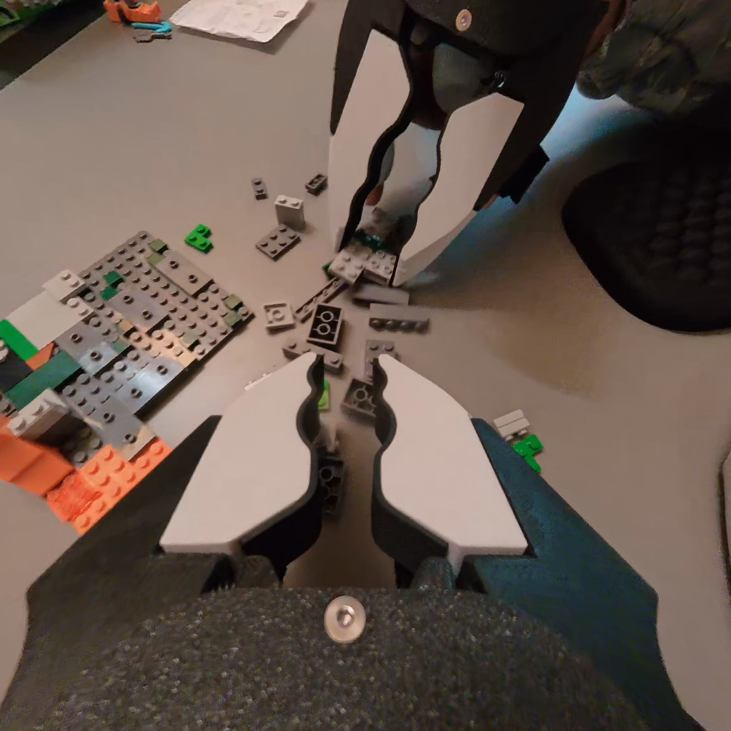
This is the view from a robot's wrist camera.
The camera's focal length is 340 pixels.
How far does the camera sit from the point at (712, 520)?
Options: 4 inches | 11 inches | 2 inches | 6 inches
6 inches
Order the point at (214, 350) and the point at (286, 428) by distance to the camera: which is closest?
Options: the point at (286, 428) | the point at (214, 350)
the point at (286, 428)
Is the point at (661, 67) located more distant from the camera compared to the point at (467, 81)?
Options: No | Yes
Yes
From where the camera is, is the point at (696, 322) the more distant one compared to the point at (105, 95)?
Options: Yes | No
No
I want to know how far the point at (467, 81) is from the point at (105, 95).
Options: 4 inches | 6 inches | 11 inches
11 inches
